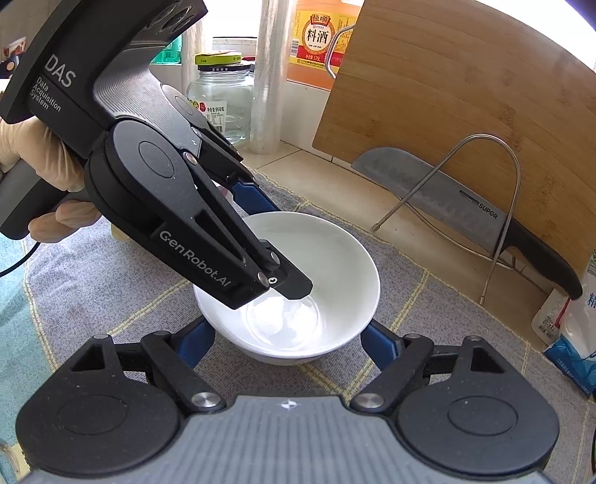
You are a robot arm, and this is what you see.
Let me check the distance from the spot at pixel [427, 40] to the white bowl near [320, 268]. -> 26.6 centimeters
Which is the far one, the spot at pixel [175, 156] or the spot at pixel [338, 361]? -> the spot at pixel [338, 361]
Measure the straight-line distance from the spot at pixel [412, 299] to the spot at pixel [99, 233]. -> 32.2 centimeters
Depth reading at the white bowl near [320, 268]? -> 19.0 centimeters
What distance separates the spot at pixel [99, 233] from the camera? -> 24.8 centimeters
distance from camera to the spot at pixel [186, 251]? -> 8.8 centimeters
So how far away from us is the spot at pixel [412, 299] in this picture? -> 23.8 centimeters
